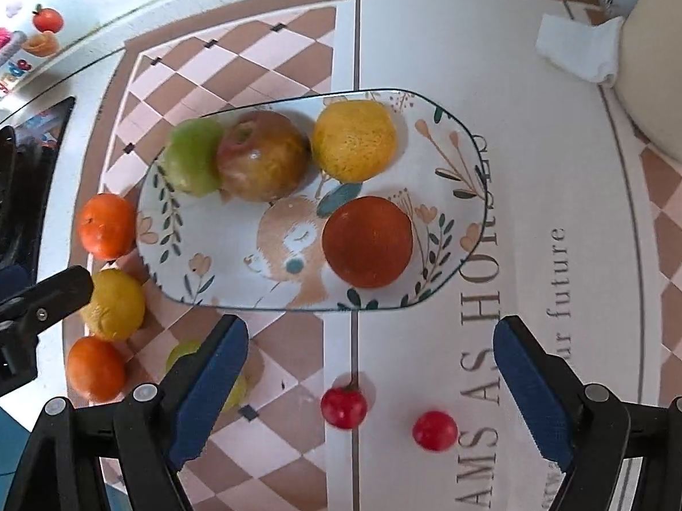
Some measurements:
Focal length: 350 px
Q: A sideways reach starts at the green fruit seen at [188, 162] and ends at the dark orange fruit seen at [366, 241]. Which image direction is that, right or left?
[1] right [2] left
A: [1] right
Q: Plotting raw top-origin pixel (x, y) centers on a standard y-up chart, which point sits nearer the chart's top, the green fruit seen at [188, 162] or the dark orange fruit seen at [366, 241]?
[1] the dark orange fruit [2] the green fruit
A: [1] the dark orange fruit
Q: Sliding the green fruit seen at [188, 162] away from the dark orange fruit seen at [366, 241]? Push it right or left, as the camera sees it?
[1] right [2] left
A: [2] left
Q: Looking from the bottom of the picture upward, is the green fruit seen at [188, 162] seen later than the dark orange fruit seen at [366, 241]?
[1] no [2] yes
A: [2] yes
